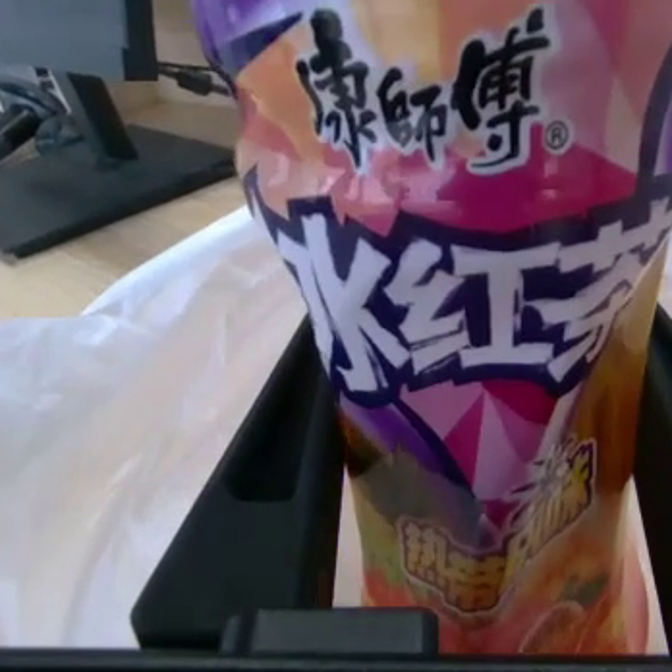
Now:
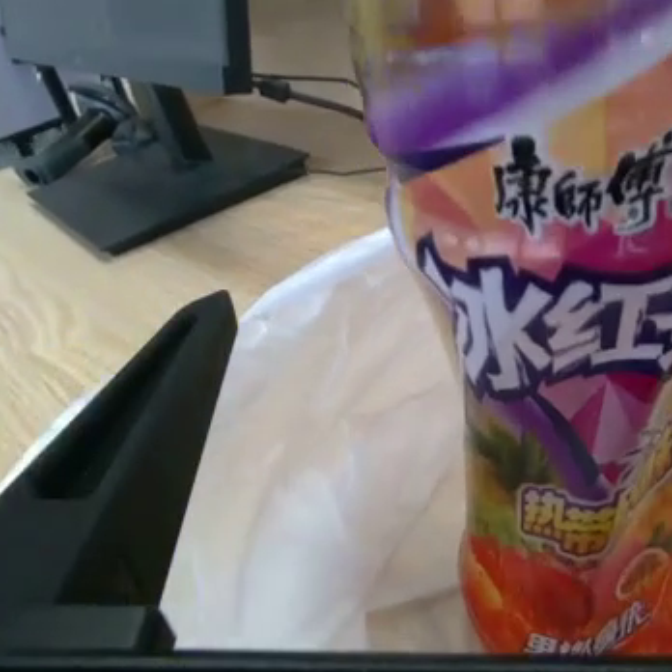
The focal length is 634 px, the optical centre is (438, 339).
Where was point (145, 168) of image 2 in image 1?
[67, 168]
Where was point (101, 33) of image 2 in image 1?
[6, 18]
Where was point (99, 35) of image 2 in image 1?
[4, 20]
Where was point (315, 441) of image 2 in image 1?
[180, 457]
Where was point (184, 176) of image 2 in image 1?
[106, 175]
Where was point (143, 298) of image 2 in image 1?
[45, 302]
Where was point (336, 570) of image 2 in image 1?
hidden
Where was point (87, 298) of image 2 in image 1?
out of view
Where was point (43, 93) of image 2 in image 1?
out of view
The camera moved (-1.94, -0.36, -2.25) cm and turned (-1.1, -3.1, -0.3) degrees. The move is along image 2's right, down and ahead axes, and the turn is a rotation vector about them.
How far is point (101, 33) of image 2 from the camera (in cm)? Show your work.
Match in image 1: (6, 18)
Lens distortion: too large to triangulate
Estimated depth ≈ 42.0 cm
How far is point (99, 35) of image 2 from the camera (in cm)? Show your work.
Match in image 1: (4, 20)
Lens distortion: too large to triangulate
Estimated depth ≈ 42.3 cm
